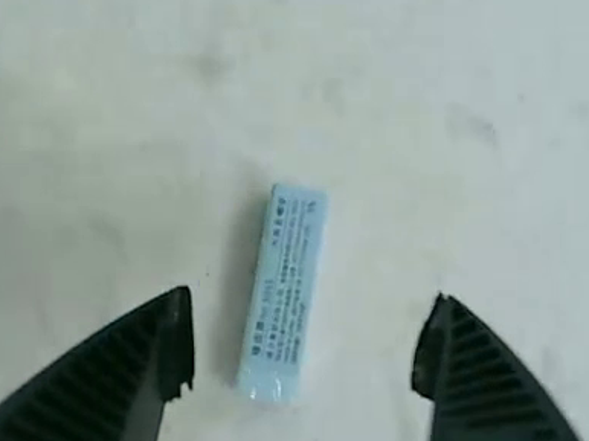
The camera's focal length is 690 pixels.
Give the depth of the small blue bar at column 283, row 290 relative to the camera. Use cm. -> 18 centimeters, roughly.
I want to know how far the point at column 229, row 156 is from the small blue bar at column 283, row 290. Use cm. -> Roughly 5 centimeters.
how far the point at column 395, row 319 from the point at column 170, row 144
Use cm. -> It comes to 8 centimeters.
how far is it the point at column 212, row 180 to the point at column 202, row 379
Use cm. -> About 6 centimeters.
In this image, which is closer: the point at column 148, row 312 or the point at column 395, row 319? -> The point at column 148, row 312 is nearer.
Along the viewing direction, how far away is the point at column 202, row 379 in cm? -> The depth is 19 centimeters.
